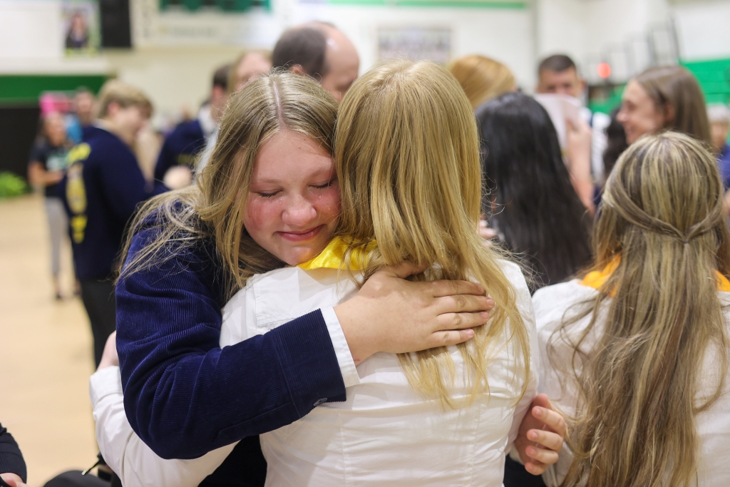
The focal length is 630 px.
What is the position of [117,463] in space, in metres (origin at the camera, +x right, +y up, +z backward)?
(-0.45, -0.40, -1.15)

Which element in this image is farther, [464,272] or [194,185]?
[194,185]

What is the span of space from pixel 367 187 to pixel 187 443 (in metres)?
0.50

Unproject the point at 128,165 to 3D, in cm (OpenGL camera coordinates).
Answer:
(-123, 41, -325)

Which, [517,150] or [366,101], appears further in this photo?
[517,150]

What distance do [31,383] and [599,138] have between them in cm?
434

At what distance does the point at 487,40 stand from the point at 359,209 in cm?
1303

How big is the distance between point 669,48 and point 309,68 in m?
10.5

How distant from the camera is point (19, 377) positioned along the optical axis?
4.45 meters

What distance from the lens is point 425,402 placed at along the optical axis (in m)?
1.02

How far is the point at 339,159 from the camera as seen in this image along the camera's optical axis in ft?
3.64

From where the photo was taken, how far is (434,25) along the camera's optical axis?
13.0 meters

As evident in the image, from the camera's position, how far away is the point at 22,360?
482 cm

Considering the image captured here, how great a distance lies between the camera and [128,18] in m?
11.7

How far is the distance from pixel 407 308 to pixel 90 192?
2.65m

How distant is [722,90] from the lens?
908cm

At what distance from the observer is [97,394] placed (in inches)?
48.8

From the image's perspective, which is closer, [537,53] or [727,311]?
[727,311]

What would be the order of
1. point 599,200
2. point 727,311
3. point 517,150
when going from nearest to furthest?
1. point 727,311
2. point 517,150
3. point 599,200

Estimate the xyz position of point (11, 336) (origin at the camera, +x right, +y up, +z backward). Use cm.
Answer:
(-304, -80, -537)

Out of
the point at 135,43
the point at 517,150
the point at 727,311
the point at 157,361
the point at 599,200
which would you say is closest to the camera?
the point at 157,361

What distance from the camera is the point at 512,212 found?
6.36ft

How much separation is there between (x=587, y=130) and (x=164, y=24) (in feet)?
33.8
